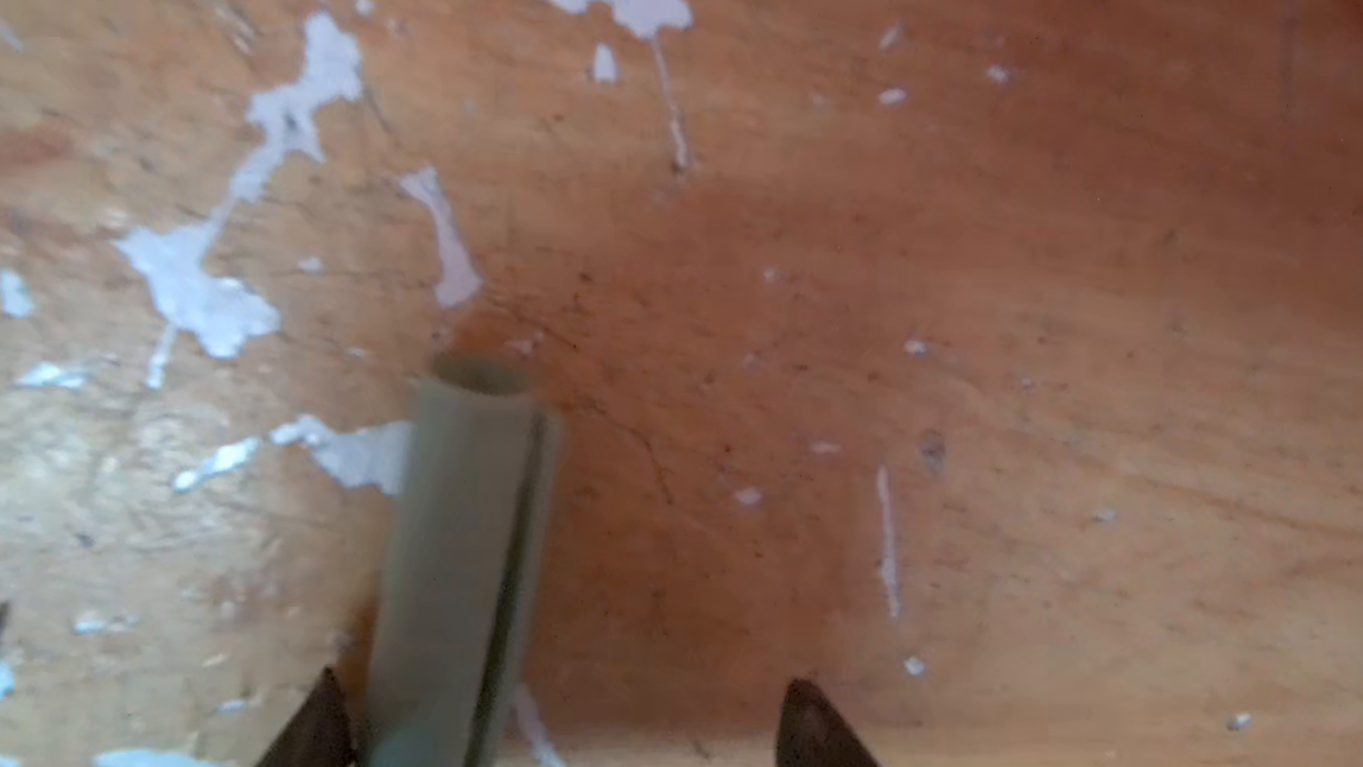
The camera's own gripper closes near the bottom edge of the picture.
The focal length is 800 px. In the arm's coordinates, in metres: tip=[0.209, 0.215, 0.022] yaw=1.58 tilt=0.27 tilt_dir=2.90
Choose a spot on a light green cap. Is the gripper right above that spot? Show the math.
Light green cap: pixel (457, 606)
Spot straight below the gripper: (553, 676)
Gap right in the picture ≈ -0.011 m
Gap up in the picture ≈ 0.017 m
Picture right, in the arm's axes = (cos(yaw), sin(yaw)) = (cos(1.58), sin(1.58)) = (-0.009, 1.000)
Picture up, in the arm's axes = (-sin(yaw), cos(yaw)) = (-1.000, -0.009)
Move = gap right × picture right + gap up × picture up = -0.011 × (-0.009, 1.000) + 0.017 × (-1.000, -0.009) = (-0.017, -0.011) m
Target = tip + move = (0.209, 0.215) + (-0.017, -0.011) = (0.192, 0.204) m
Length of the move = √((-0.017)² + (-0.011)²) = 0.02025 m
Lined up (within 0.02 m)? 0.02025 ≥ 0.02, so no
